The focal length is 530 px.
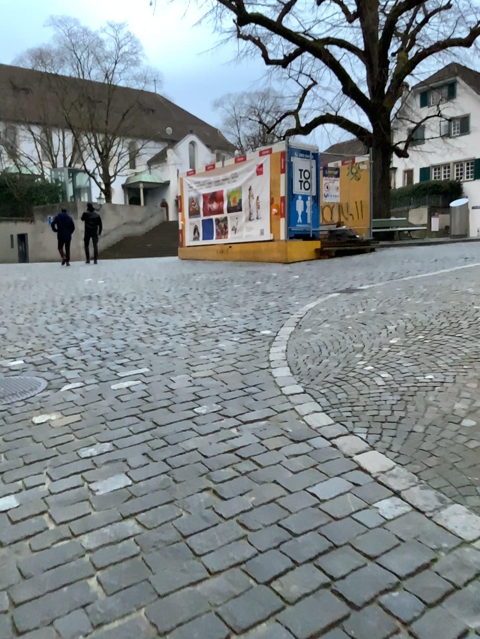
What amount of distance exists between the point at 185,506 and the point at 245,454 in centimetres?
59

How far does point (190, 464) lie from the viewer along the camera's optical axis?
2.78 meters

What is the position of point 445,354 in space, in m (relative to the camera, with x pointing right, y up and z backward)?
(1.64, -0.33, -4.23)

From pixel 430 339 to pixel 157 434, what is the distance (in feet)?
8.87

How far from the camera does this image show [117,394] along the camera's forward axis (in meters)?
3.84

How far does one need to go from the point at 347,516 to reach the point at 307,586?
49cm

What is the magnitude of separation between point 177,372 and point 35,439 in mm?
1430

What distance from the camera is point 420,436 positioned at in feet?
9.64

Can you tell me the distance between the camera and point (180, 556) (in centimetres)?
202

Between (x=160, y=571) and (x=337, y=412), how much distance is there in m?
1.76

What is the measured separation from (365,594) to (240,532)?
554mm

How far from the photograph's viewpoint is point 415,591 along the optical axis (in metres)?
1.85

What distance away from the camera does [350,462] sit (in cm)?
277

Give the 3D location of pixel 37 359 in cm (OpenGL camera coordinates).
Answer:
(-179, -42, -473)

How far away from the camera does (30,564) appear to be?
2.00 m

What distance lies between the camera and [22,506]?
94.3 inches

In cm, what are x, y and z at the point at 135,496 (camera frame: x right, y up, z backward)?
(-48, -85, -246)

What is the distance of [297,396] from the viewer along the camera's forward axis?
12.3 ft
